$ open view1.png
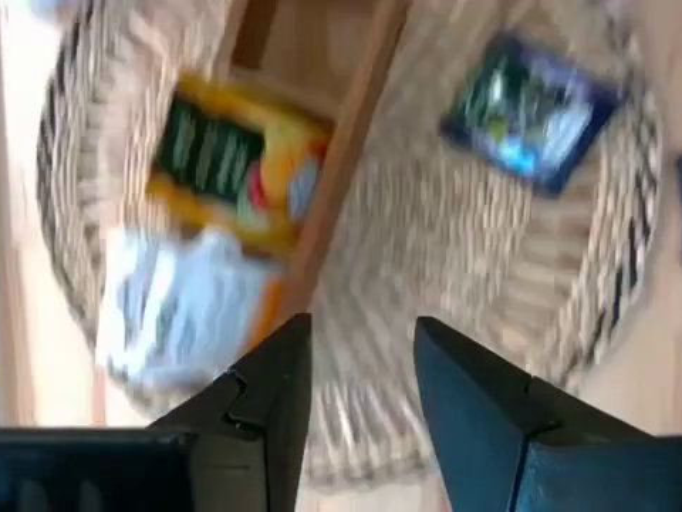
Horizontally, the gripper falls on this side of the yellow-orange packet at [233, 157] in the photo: right
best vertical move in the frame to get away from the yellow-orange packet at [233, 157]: down
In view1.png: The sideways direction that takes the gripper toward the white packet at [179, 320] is left.
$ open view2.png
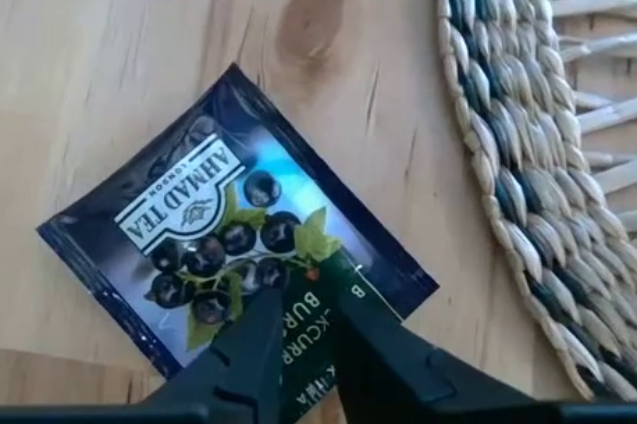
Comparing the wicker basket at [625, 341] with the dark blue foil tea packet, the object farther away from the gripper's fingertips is the wicker basket.
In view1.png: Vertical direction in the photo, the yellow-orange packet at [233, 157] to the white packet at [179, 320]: down.
